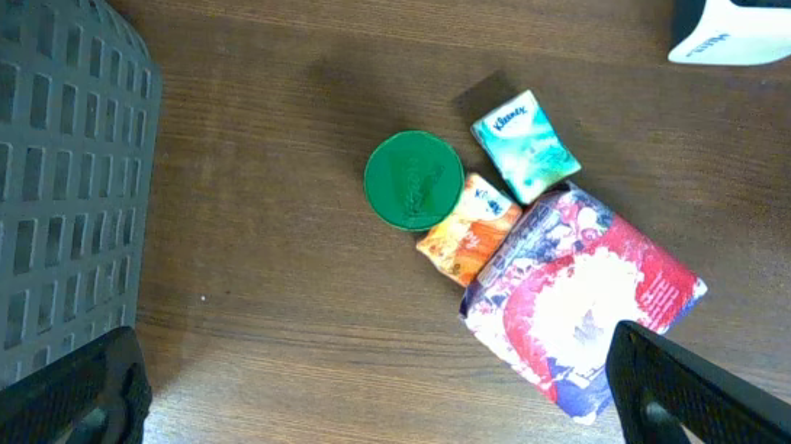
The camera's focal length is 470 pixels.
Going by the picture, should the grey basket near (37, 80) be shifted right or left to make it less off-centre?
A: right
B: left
A
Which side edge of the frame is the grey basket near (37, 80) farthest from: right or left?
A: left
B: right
B
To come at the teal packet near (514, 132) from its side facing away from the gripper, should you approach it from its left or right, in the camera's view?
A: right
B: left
A
